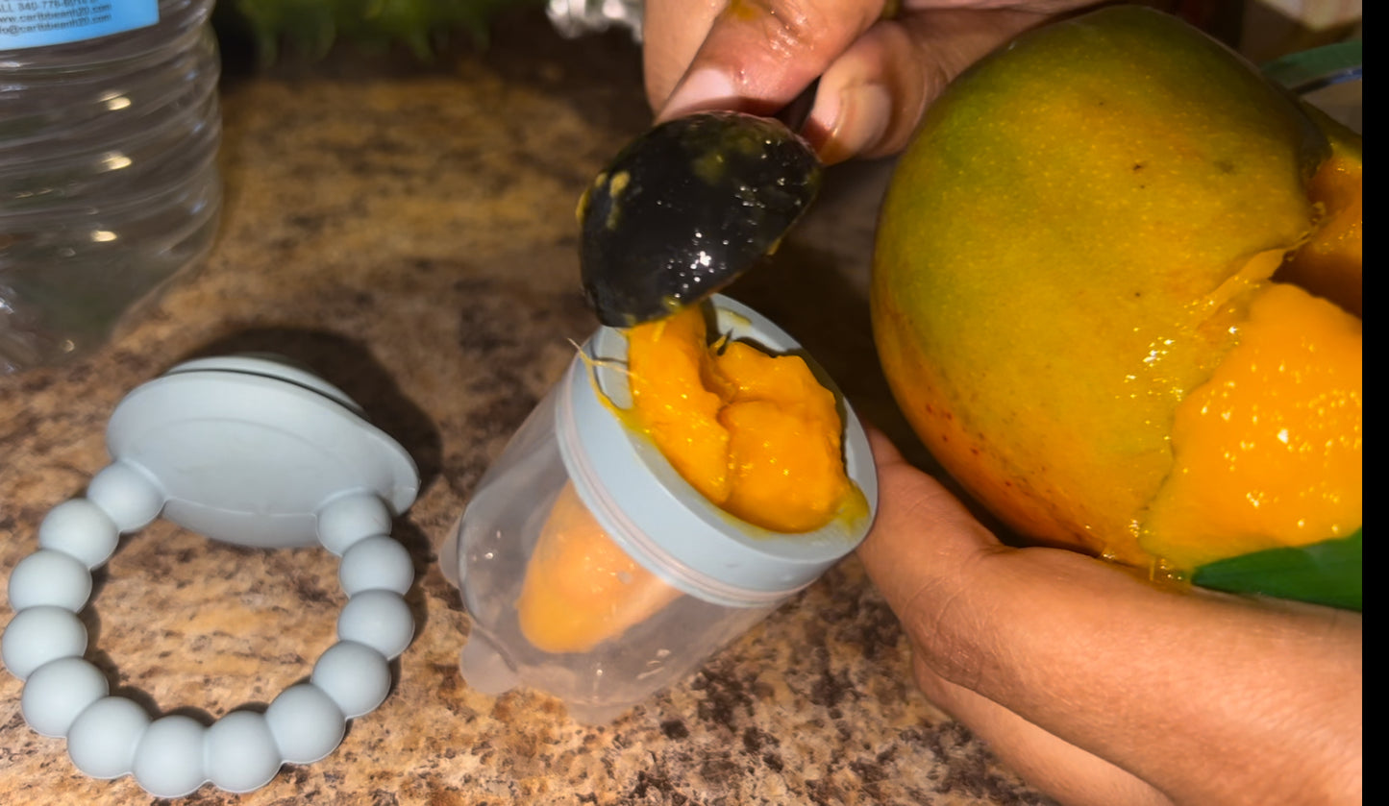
The distance from the camera to the clear plastic cup is 8.7 inches.
The segment joining the plastic lid at pixel (675, 503) and the silicone bead at pixel (60, 694) has a length of 3.5 inches.
Seen from the camera, pixel (777, 649) lies further off than the plastic lid at pixel (675, 503) by about 2.0 inches.
